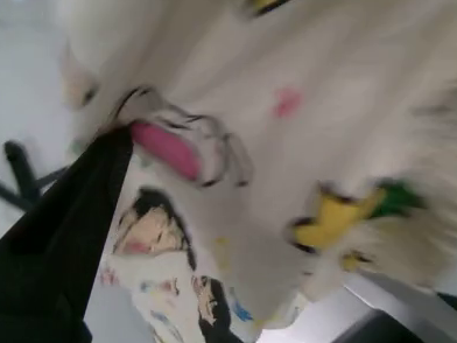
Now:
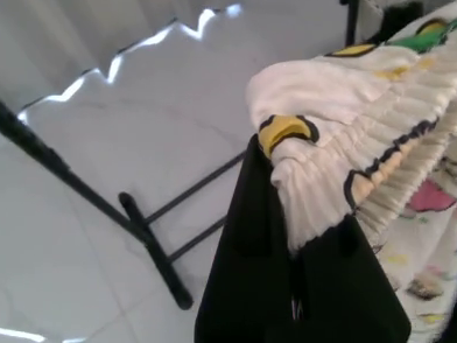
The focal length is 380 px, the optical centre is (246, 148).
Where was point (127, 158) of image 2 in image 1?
[26, 97]
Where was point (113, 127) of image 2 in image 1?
[14, 55]
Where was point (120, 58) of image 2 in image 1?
out of view
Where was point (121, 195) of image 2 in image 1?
[8, 144]
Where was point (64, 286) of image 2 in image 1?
out of view
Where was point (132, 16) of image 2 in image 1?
out of view
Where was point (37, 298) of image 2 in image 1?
out of view
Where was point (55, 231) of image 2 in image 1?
out of view
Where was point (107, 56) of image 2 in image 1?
out of view
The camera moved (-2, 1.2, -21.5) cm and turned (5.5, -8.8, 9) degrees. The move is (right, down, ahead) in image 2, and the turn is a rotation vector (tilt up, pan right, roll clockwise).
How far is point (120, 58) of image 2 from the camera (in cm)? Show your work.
Match in image 1: out of view, so can't triangulate
Depth by eye: about 150.7 cm
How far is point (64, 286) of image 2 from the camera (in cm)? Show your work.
Match in image 1: out of view, so can't triangulate
Depth by eye: about 105.9 cm
